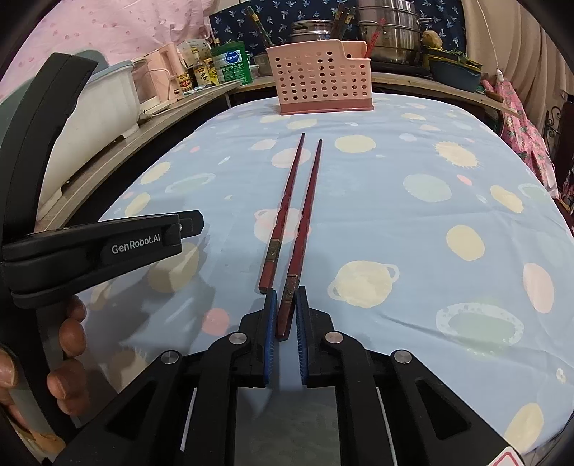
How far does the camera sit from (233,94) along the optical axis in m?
0.674

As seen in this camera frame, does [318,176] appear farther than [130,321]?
Yes

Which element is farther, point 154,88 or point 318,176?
point 154,88

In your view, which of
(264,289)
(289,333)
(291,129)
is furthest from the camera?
(291,129)

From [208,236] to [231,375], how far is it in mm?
140

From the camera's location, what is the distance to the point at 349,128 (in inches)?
11.20

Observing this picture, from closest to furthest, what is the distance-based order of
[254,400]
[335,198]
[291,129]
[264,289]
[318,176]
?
[254,400] → [264,289] → [335,198] → [318,176] → [291,129]

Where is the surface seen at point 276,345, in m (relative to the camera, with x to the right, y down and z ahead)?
(-0.007, 0.057, 0.112)

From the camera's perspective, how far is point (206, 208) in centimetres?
21.1

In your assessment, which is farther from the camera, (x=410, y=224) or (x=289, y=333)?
(x=410, y=224)

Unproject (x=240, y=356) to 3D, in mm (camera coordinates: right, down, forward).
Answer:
(-17, 42, 72)

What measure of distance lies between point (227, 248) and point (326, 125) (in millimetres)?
246

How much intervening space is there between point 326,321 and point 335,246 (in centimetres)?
6.9

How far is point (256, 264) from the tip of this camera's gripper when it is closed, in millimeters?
39

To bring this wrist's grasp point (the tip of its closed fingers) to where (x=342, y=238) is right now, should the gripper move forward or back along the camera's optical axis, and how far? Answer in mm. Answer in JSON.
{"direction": "forward", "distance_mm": 25}

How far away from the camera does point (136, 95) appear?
0.352m

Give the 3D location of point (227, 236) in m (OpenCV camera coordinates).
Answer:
(-0.050, -0.004, 0.178)

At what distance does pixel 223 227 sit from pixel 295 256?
74mm

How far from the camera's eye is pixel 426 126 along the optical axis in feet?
0.897

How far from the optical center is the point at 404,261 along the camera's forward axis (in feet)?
0.434

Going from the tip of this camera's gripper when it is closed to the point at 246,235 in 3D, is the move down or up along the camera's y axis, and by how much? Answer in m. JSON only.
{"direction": "up", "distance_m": 0.041}

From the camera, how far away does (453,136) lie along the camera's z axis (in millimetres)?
244

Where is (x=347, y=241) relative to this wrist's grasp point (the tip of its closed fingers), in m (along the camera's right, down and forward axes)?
(0.040, -0.036, 0.024)

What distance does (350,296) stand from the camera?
0.124 meters

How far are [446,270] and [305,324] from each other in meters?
0.103

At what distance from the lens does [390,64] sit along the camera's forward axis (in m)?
0.594

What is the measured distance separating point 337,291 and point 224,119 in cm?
48.1
